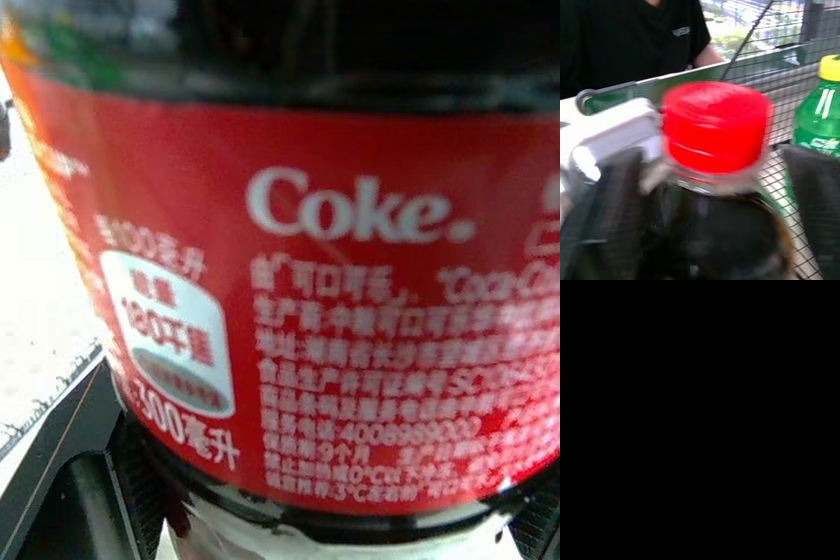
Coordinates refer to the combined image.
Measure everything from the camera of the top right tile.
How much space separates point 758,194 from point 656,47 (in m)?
0.717

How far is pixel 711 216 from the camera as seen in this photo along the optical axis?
83mm

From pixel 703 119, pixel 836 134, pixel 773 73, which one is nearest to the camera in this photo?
pixel 703 119

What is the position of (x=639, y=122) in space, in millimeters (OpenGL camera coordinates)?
(-26, 8, -126)

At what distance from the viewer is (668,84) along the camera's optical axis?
462mm

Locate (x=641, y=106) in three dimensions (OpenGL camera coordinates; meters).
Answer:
(-0.027, 0.016, -0.132)

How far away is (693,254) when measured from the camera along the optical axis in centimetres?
8.3

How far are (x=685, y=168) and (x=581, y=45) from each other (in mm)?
634

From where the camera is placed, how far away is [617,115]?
125 millimetres

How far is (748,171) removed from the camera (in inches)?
3.01

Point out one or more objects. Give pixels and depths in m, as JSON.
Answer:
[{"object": "black shirt", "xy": [602, 34], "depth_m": 0.637}]

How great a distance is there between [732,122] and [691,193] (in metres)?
0.026

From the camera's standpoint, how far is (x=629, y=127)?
12.3 centimetres

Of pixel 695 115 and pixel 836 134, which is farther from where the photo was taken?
pixel 836 134

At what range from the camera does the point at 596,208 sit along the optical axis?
0.069 metres

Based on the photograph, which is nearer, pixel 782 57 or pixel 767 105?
pixel 767 105

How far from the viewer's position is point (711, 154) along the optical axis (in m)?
0.070

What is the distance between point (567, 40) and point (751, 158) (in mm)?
630
